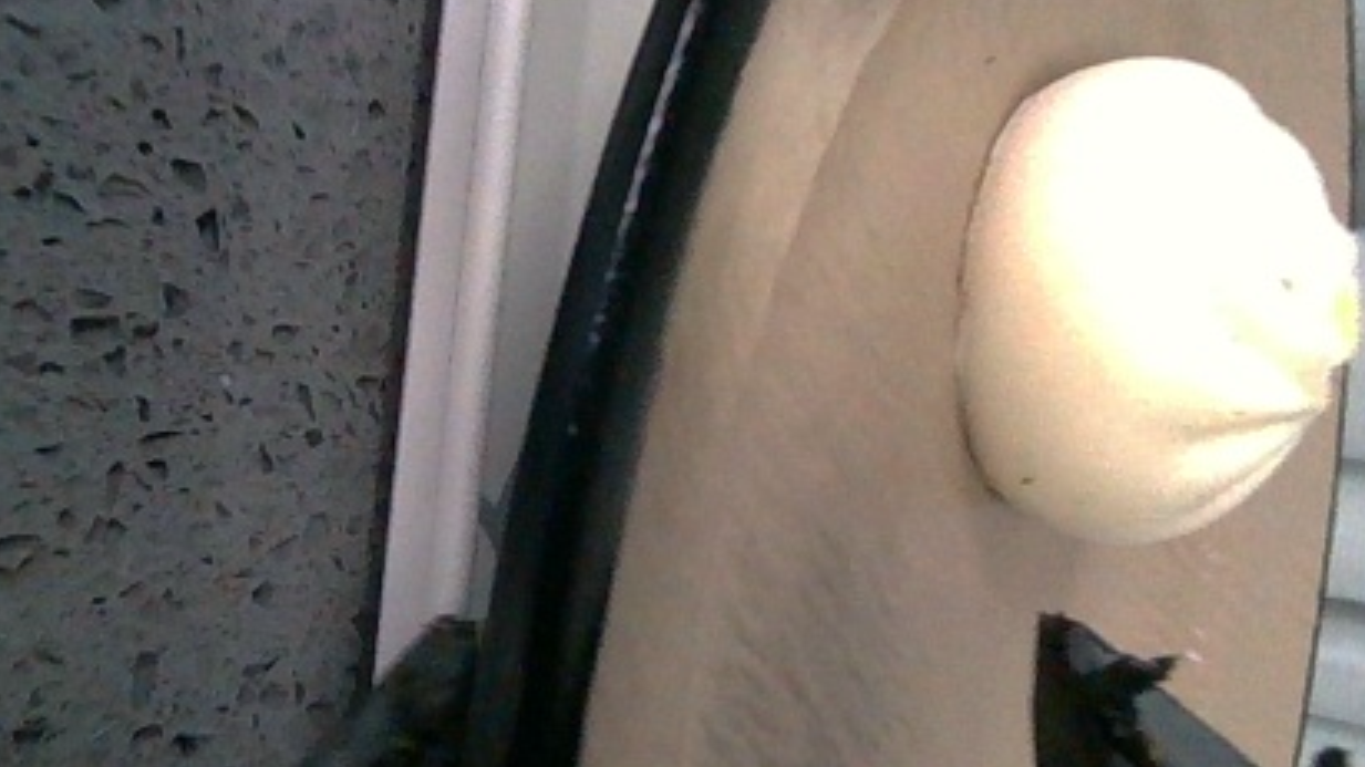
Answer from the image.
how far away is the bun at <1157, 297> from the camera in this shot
~137 millimeters
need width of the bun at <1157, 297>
~42 millimeters
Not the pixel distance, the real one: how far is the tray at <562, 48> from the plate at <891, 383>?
~48 millimeters
